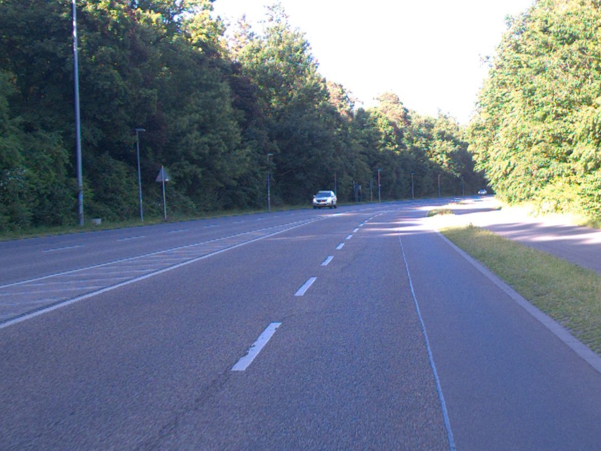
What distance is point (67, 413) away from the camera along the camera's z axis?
6909mm

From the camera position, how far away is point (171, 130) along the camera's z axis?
67.6m

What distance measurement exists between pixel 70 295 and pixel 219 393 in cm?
799

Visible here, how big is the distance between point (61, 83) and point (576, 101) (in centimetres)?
2961

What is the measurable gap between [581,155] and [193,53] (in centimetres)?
3451

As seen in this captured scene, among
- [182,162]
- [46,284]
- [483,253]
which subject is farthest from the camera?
[182,162]

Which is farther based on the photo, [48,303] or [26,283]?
[26,283]

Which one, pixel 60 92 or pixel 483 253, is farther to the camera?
pixel 60 92

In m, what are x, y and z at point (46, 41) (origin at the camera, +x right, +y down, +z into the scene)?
(-14.39, -10.02, 54.87)

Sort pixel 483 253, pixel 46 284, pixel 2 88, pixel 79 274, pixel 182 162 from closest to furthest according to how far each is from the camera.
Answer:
pixel 46 284
pixel 79 274
pixel 483 253
pixel 2 88
pixel 182 162

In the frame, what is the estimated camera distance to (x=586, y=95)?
155 feet

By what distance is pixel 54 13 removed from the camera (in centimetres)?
5143

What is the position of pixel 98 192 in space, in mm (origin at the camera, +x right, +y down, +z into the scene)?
(-11398, -1833, 54777)

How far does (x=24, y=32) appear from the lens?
2007 inches

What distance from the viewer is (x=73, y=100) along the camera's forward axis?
5553 centimetres

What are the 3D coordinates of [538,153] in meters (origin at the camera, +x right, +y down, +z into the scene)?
(13.31, -3.86, 51.43)

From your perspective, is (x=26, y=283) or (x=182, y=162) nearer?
(x=26, y=283)

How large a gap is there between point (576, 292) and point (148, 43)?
56.7m

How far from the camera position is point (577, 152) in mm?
45106

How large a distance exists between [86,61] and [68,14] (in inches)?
104

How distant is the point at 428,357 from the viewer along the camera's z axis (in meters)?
8.92

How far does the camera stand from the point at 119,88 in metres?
52.7

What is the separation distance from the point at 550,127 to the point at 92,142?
24897 mm
